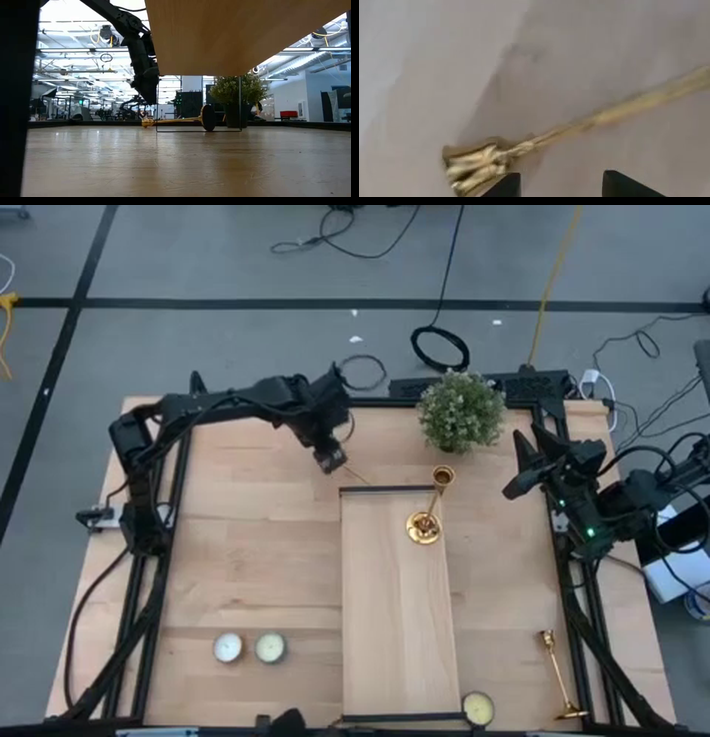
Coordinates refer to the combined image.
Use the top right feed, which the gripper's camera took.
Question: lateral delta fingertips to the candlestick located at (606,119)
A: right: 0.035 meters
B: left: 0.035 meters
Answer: A: right: 0.035 meters

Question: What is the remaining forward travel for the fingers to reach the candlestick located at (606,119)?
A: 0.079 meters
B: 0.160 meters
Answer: A: 0.079 meters

